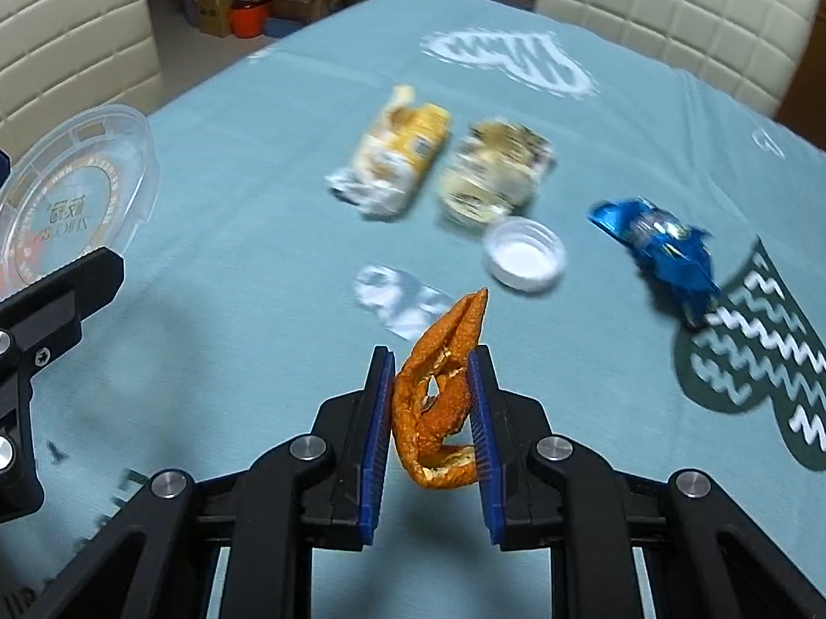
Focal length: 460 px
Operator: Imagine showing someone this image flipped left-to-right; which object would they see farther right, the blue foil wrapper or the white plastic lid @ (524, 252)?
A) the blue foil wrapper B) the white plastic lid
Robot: B
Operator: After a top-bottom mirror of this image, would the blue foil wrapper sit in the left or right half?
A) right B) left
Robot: A
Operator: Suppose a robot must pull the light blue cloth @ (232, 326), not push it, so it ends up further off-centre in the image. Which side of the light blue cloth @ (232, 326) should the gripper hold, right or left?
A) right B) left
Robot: B
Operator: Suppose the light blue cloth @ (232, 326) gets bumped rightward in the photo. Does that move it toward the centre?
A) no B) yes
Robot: B
